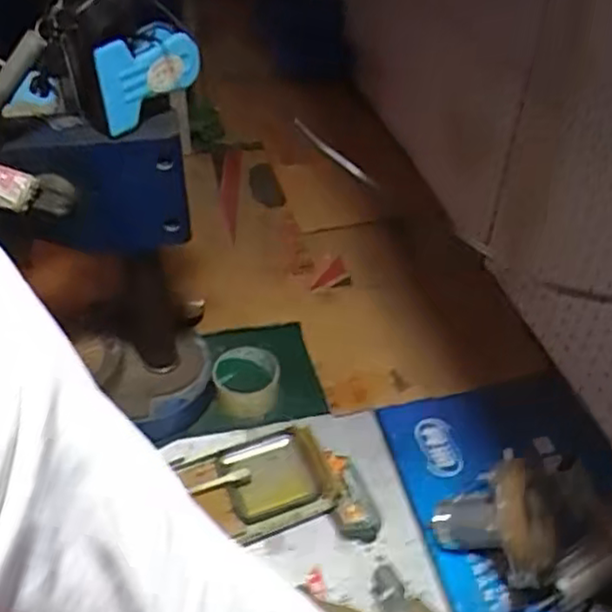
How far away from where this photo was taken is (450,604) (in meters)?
0.664

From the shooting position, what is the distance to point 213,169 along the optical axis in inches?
49.95

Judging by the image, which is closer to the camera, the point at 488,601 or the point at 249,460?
the point at 488,601

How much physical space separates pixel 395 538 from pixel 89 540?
1.892 feet

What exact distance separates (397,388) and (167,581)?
680 millimetres

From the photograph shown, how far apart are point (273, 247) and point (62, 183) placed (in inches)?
20.18

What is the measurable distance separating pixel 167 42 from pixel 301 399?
44.3cm

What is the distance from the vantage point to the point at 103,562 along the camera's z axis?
194 mm

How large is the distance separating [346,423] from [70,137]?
0.443 m

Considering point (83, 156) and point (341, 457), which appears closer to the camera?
point (83, 156)

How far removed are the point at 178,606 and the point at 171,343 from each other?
2.063ft

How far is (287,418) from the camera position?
2.753ft

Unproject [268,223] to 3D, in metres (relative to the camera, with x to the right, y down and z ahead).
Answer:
(-0.063, -0.137, 1.127)

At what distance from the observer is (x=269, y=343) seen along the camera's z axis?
0.911 meters

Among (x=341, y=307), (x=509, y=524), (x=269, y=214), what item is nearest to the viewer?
(x=509, y=524)

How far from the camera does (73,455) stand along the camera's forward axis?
187 mm

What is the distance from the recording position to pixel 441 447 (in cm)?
80.6

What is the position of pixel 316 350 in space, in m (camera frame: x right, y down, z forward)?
(0.017, 0.068, 1.027)

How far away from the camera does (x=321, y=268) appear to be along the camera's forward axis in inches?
41.89

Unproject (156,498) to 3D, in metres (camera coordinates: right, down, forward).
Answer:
(-0.051, 0.065, 0.229)

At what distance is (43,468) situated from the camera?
0.180 metres

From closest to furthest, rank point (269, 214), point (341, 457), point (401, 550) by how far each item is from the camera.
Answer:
1. point (401, 550)
2. point (341, 457)
3. point (269, 214)
